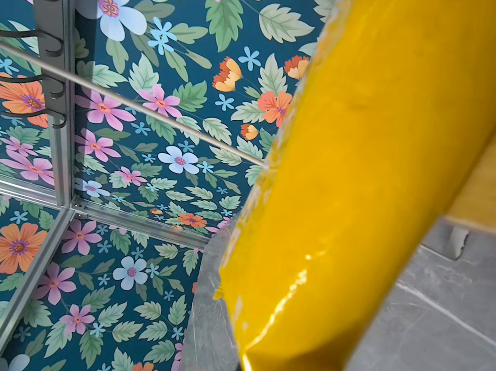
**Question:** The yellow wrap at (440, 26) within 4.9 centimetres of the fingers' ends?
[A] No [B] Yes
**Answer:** A

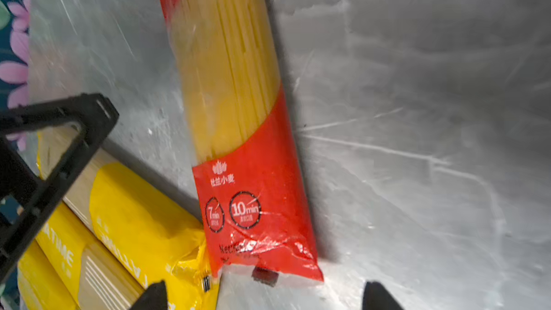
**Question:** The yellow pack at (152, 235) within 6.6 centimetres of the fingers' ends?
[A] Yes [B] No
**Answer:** B

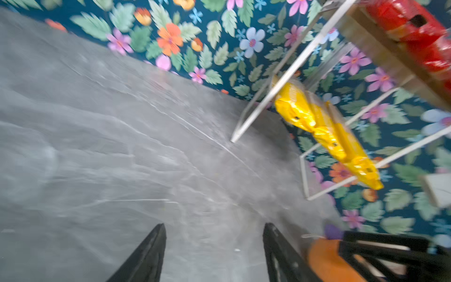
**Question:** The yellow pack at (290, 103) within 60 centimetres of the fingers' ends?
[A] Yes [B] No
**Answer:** A

